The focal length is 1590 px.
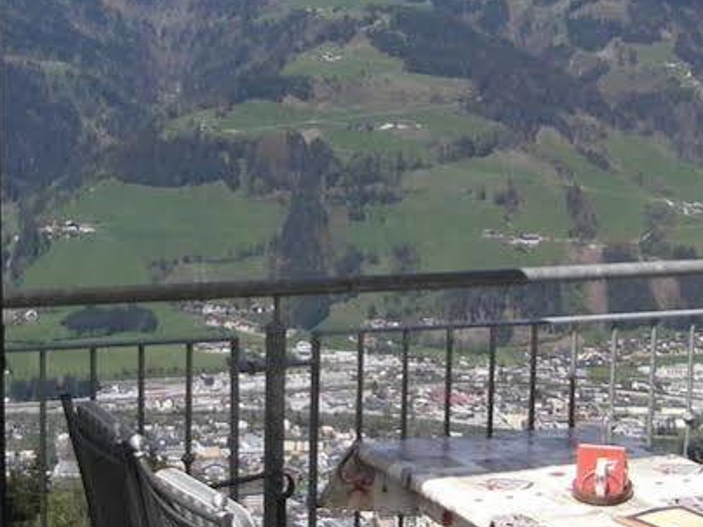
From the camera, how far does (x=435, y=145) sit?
63532 millimetres

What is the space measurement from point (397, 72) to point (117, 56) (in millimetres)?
13323

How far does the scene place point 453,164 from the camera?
62.3 meters

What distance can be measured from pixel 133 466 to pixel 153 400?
16.5 feet

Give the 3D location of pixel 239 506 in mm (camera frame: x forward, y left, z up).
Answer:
(3234, 226, -491)

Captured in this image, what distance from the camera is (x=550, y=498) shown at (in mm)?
4093

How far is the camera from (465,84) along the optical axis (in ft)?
233

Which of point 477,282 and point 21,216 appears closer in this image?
point 477,282

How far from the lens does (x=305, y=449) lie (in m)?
5.73

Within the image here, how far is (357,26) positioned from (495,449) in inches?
2840

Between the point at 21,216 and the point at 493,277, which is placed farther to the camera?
the point at 21,216

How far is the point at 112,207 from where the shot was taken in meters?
52.3

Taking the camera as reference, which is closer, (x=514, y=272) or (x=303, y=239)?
(x=514, y=272)

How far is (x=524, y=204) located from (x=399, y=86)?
13.5m

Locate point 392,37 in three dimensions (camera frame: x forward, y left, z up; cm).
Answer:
(7469, -192, 1064)

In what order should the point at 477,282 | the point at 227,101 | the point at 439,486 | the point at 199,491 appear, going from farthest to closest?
the point at 227,101, the point at 477,282, the point at 439,486, the point at 199,491

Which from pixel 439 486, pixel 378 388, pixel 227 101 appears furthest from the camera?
pixel 227 101

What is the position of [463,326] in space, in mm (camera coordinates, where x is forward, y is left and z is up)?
(4464, -314, -175)

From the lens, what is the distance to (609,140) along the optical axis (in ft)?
215

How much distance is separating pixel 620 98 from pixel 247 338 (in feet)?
225

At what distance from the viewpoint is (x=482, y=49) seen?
249ft

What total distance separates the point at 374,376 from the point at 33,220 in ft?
137

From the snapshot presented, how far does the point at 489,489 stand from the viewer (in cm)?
415
